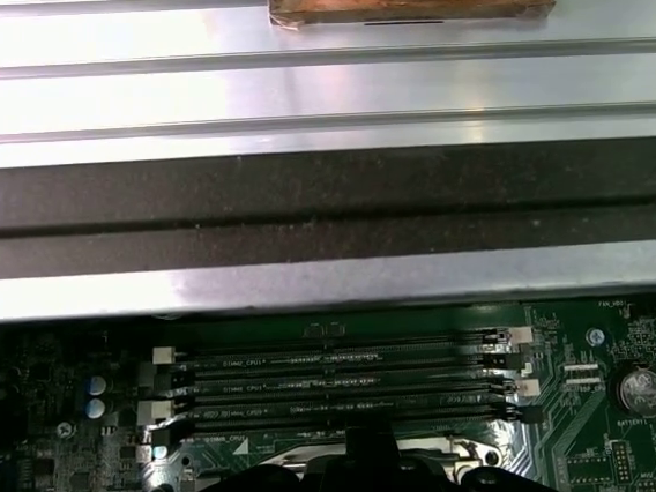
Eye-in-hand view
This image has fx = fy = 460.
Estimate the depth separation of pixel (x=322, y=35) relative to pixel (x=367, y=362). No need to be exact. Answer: 0.06 m
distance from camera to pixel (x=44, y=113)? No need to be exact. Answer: 0.24 m
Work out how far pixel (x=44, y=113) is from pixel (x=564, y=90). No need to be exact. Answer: 0.28 m
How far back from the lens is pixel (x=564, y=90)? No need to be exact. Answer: 0.25 m
